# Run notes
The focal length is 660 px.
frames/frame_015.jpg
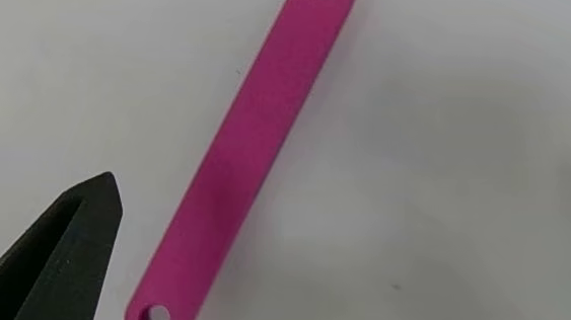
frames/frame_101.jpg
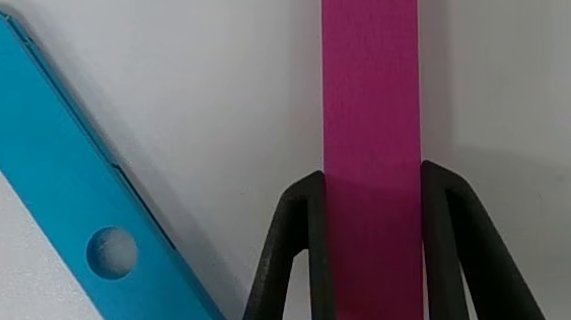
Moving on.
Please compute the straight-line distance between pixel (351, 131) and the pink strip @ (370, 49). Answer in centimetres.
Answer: 1.6 cm
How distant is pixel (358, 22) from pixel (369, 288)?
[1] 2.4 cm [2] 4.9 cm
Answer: 2
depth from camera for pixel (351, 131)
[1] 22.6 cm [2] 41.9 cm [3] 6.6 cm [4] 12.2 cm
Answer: 4
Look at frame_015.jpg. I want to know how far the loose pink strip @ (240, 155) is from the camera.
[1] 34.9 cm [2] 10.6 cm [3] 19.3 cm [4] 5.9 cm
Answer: 3
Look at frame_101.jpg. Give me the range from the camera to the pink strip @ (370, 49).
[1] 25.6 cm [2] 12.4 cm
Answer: 2
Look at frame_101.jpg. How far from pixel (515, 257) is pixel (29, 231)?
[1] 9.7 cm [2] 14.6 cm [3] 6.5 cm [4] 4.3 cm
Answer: 1
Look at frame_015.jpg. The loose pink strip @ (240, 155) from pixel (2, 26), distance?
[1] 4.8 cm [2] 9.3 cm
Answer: 2
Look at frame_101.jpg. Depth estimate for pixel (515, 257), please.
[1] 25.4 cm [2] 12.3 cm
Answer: 2
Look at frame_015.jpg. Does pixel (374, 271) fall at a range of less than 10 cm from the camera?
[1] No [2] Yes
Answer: 1
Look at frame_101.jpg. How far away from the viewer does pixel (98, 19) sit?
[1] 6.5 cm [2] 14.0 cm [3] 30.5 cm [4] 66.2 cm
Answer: 2
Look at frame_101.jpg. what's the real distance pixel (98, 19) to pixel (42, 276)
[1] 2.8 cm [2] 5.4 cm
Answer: 2
